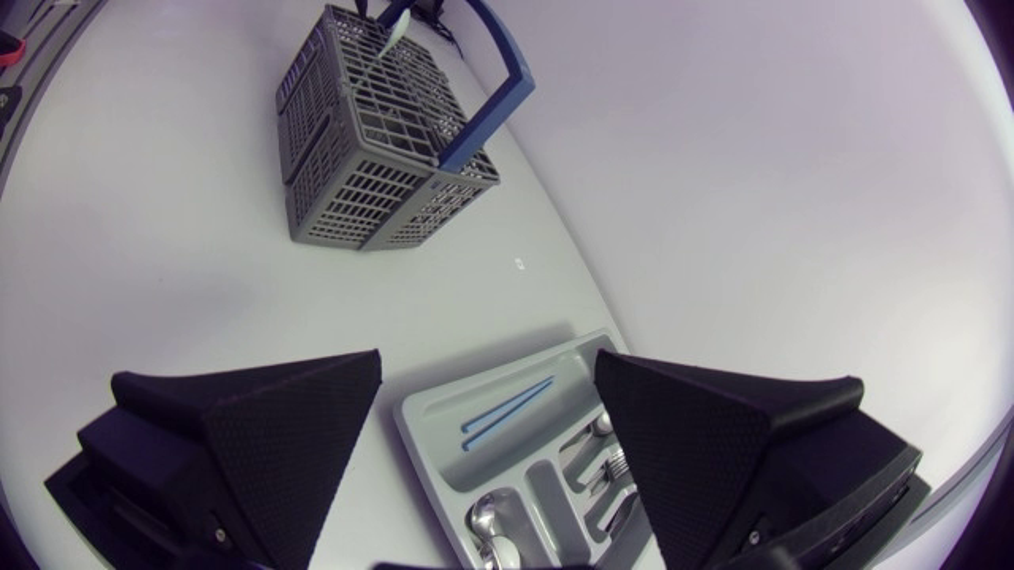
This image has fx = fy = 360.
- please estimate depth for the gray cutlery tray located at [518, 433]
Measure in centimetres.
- Around 33.3 cm.
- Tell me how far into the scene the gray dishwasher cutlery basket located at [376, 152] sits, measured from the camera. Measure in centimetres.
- Around 20.4 cm.
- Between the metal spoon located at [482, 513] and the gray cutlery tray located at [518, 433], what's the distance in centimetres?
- Around 10.3 cm.
